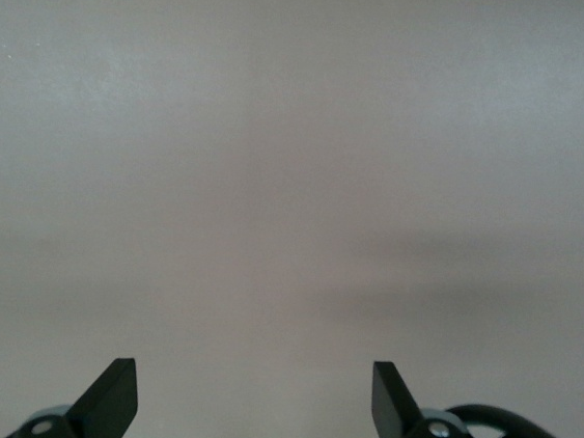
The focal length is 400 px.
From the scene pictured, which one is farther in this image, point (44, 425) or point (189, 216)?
point (189, 216)

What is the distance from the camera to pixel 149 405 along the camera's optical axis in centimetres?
58.1

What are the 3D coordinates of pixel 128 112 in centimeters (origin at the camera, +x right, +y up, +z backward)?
(-20.8, 13.5, -50.3)

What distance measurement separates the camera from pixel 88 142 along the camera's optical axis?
0.509 metres

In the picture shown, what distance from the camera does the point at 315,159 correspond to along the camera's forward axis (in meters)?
0.521

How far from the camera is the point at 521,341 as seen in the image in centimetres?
58.1

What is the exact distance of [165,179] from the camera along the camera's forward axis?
52.0 centimetres

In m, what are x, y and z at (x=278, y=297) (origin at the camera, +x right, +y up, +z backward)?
(-0.019, -0.109, -0.556)

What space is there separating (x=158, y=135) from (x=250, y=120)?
0.120 m

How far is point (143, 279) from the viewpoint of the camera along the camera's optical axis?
545 millimetres

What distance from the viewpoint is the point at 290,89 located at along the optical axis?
50.3 centimetres

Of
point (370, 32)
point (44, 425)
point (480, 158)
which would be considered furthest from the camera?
point (480, 158)

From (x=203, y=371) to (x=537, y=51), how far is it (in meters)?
0.615

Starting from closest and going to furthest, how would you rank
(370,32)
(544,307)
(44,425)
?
1. (44,425)
2. (370,32)
3. (544,307)

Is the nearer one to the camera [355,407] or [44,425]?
[44,425]

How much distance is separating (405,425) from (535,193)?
20.76 inches

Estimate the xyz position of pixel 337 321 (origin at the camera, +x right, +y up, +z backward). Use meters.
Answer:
(0.064, -0.144, -0.566)

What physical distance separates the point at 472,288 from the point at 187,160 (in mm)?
427

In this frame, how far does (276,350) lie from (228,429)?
148 millimetres

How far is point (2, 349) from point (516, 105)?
2.546 ft

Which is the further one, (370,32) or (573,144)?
(573,144)

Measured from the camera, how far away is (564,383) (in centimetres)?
59.7

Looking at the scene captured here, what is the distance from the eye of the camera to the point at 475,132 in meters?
0.523
